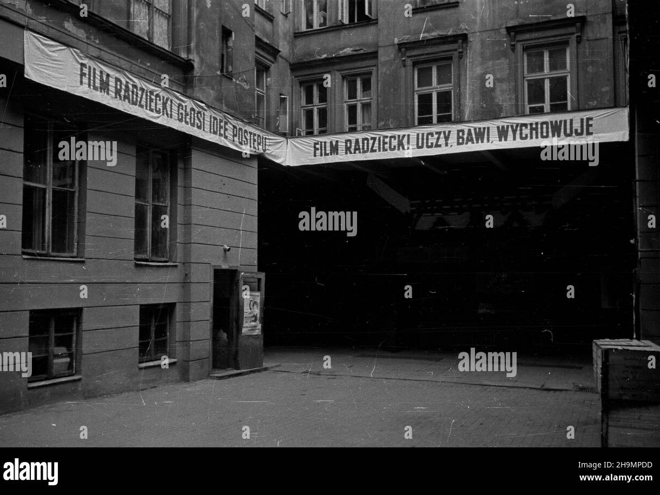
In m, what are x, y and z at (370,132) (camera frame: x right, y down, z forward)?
(1.01, -2.84, 15.39)

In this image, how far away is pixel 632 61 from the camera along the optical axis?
916 cm

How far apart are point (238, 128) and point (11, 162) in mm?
5479

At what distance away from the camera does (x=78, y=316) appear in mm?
10345

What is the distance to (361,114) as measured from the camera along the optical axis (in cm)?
1991

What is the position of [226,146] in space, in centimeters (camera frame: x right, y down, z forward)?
(-223, -218, 1345)

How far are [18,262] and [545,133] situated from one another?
35.1ft

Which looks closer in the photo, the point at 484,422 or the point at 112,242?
the point at 484,422

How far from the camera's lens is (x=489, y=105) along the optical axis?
703 inches

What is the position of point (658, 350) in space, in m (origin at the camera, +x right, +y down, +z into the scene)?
(3.07, 0.97, 5.85)

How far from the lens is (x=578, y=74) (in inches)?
678

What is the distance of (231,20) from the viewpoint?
1437 centimetres

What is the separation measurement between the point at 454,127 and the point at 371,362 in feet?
21.3

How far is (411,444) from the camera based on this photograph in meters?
7.55

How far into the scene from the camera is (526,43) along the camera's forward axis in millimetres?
17770

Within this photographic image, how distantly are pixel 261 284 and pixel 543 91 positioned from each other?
9713 millimetres

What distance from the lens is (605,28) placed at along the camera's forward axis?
17.0m

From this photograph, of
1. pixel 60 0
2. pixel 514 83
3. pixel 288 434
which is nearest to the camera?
pixel 288 434

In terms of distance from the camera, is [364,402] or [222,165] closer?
[364,402]

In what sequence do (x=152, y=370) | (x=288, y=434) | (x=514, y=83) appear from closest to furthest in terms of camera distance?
1. (x=288, y=434)
2. (x=152, y=370)
3. (x=514, y=83)

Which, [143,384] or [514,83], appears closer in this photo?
[143,384]

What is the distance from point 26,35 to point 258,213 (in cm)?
1227

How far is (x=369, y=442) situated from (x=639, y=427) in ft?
10.4
